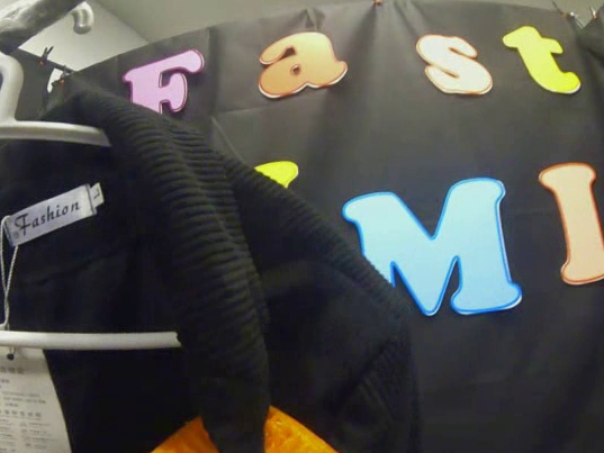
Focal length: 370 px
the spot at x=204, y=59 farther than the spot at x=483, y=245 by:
0.233 m
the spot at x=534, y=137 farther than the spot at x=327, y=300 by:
0.557 m
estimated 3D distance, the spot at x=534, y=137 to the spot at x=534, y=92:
0.156 m
